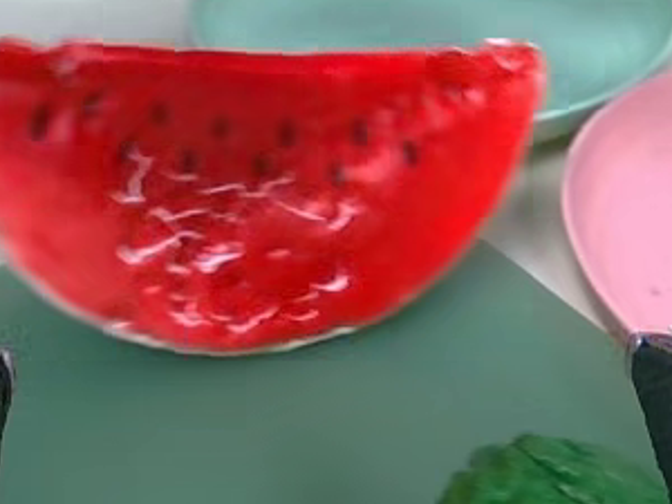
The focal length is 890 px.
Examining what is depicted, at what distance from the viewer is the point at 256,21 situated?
40.2 centimetres

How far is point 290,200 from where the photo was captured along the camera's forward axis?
0.741 feet

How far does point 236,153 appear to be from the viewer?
0.220 meters

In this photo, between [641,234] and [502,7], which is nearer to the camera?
[641,234]

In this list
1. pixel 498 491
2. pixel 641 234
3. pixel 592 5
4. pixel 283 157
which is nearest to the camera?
pixel 498 491

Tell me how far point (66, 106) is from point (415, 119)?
0.287 feet

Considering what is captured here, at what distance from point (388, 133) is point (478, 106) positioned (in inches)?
1.01

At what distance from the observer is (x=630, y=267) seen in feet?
0.898

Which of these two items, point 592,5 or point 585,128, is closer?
point 585,128

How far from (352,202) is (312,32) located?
0.185 meters

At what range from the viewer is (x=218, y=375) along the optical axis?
245 millimetres

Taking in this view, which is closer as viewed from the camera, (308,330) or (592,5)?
(308,330)

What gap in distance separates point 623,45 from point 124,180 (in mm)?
232

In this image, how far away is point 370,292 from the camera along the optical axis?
0.790ft

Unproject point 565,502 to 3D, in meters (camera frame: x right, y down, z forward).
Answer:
(0.041, 0.045, 0.161)

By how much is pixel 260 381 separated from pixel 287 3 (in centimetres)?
22.9

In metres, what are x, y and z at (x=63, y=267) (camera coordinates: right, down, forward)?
(-0.067, 0.004, 0.214)

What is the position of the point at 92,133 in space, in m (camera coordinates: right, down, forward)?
(-0.058, -0.028, 0.207)

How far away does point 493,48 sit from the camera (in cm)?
24.6

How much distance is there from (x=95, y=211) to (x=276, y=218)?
0.149 feet

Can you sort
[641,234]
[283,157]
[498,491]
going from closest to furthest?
[498,491] → [283,157] → [641,234]

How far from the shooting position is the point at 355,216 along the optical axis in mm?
232

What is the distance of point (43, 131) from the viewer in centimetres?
20.4
